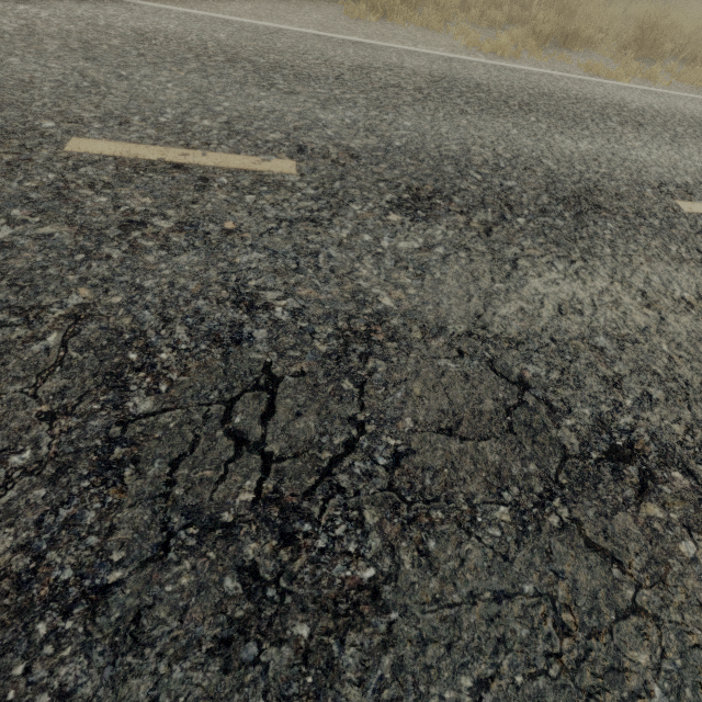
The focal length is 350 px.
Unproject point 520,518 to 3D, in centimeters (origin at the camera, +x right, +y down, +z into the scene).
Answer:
(72, 71, 150)

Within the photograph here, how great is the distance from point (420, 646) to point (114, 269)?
85.3 inches

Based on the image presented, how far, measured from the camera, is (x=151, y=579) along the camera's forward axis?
1.20 meters

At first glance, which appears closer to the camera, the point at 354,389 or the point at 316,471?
the point at 316,471

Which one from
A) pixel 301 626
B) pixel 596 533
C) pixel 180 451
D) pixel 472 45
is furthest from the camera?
pixel 472 45

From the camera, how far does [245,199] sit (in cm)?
232

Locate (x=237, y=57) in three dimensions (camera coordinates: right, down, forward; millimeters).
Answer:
(-1186, -3065, 3666)

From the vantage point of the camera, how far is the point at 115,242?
1.94 m

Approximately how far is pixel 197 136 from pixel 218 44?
2.11 metres

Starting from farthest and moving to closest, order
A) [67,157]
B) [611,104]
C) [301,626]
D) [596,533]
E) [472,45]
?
[472,45]
[611,104]
[67,157]
[596,533]
[301,626]

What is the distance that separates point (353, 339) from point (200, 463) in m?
0.91

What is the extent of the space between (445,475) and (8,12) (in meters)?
5.75

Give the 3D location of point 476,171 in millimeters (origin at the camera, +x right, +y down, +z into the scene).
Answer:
(1073, -1532, 2998)

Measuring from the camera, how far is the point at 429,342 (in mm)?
1905

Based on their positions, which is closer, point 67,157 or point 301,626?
point 301,626

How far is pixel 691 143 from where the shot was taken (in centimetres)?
425

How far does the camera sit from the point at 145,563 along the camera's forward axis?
1217 mm

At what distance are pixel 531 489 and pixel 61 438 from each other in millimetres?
1971

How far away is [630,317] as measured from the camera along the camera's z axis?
2268 millimetres

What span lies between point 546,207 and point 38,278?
134 inches

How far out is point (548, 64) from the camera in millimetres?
6160

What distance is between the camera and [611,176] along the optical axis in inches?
132

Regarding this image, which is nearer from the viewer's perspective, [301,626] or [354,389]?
[301,626]
